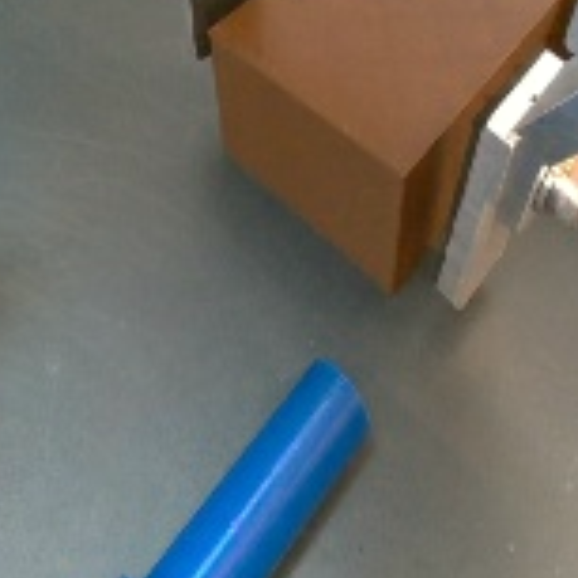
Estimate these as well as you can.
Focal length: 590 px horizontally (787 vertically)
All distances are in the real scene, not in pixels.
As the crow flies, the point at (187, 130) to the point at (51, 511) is 8.9 centimetres.
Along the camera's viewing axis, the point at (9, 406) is 13.2 centimetres out.
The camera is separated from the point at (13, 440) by 12.8 centimetres.
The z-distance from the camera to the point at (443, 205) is 14.3 centimetres.
